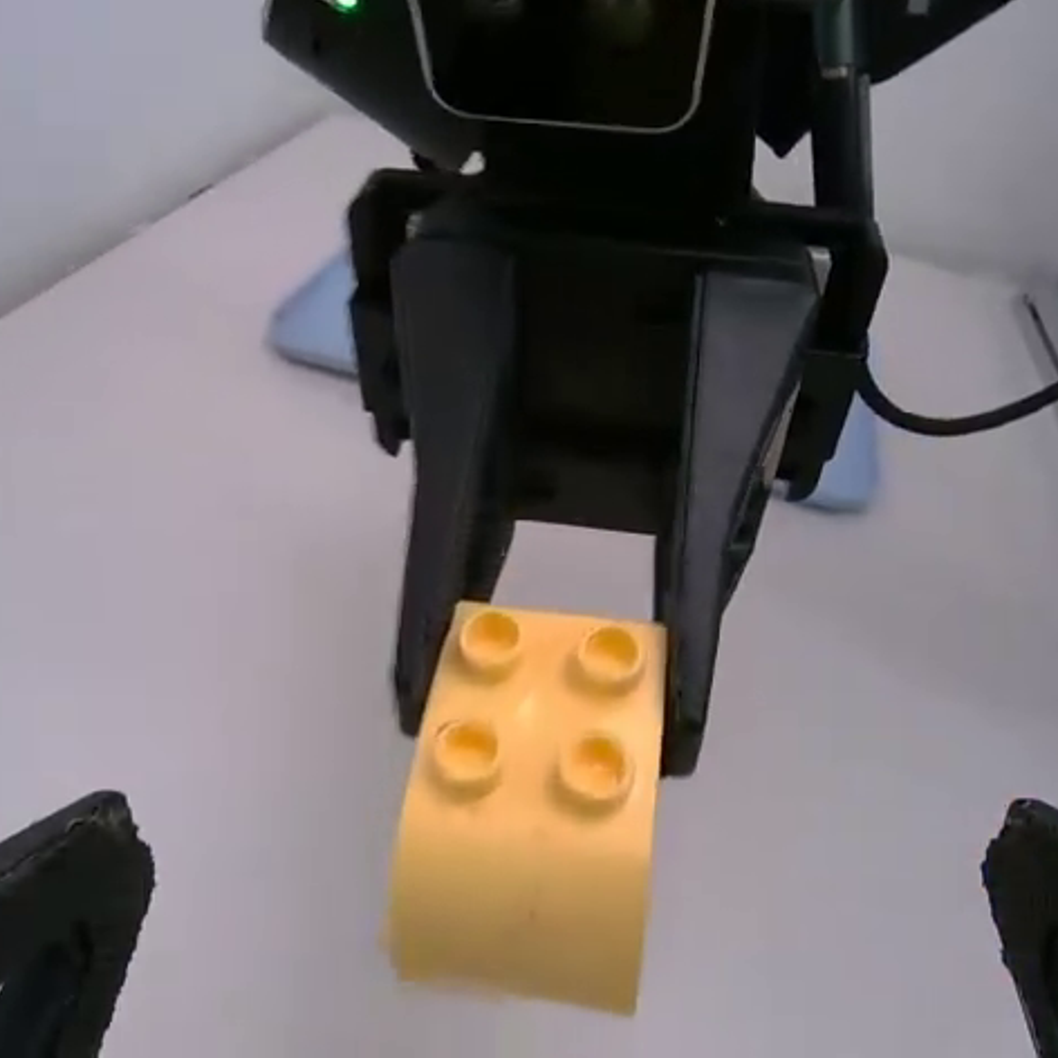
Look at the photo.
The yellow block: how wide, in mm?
Roughly 30 millimeters
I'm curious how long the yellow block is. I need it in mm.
Roughly 47 millimeters
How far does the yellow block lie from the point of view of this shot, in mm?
Roughly 104 millimeters
